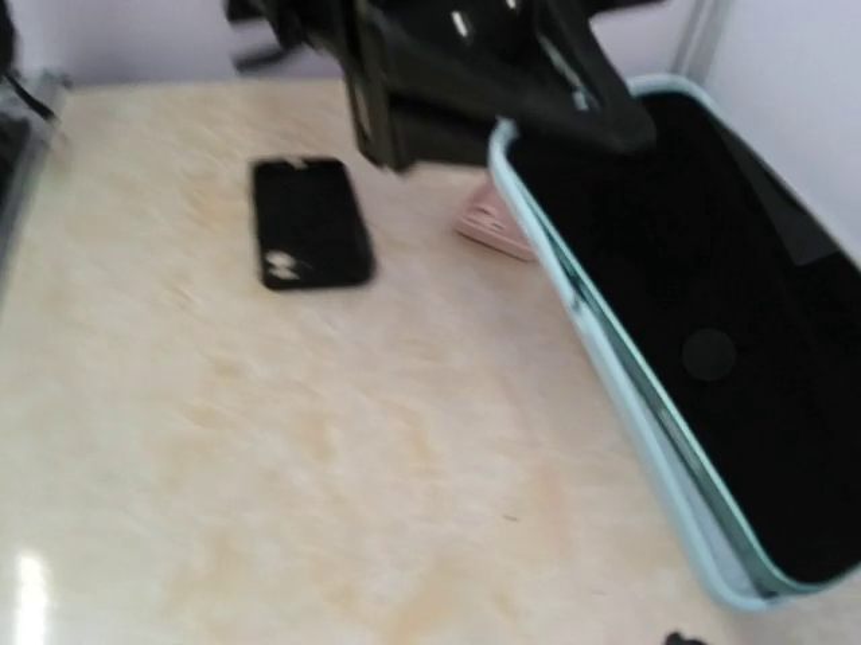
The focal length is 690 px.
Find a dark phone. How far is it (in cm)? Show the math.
Pixel: (312, 234)
Edges: (257, 227), (360, 218)
Span in pixels = sqrt((360 - 257)^2 + (227 - 218)^2) = 103 px
True span ≈ 7.3 cm
Distance from the camera = focal length * true span / span in pixels = 690 * 7.3 / 103 = 48.9 cm
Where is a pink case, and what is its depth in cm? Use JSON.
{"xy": [486, 221], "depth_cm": 51.8}
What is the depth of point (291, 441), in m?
0.348
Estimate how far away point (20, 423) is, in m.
0.326
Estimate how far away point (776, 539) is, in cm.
14.0
